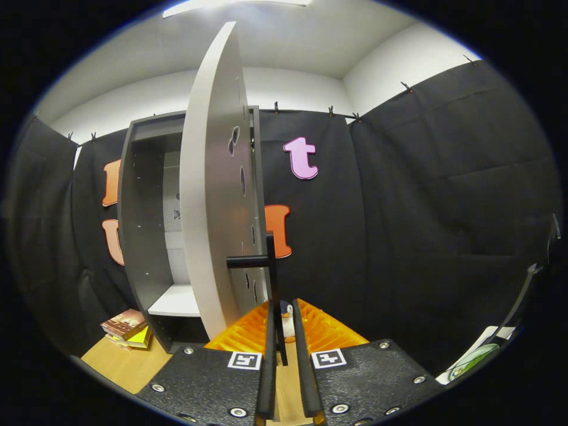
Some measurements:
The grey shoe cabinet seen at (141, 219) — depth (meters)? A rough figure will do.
That's 0.46m.
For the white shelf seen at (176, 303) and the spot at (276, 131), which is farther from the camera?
That's the spot at (276, 131).
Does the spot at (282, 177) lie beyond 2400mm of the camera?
no
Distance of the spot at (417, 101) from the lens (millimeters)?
612mm.
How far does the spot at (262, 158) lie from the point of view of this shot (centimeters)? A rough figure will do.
Depth: 96cm.
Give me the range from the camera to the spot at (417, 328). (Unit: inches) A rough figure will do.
The camera is 25in from the spot at (417, 328).
